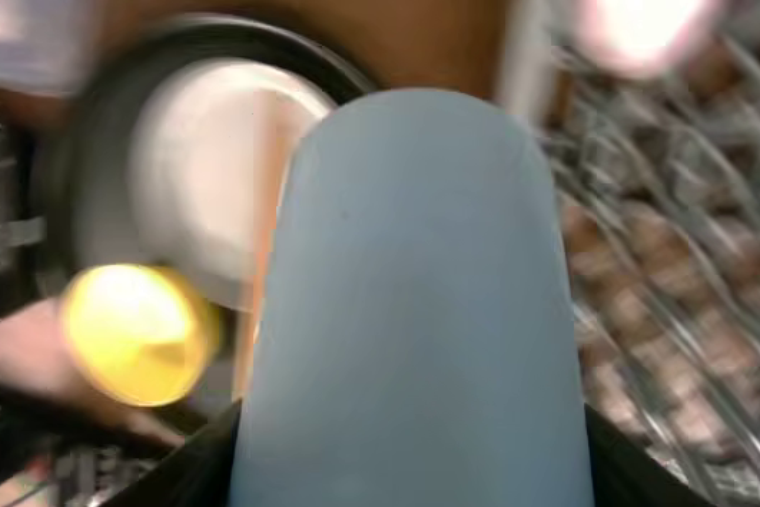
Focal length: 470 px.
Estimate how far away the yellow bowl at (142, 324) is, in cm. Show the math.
Real size ≈ 12.9 cm
Edge pixels: (69, 285), (200, 373)
Size in the image = √((200 - 69)² + (373 - 285)²) = 158 px
Depth = focal length × real size / size in the image = 470 × 12.9 / 158 = 38.4 cm
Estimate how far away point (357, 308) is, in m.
0.07
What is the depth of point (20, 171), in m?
0.41
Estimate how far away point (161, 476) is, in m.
0.07
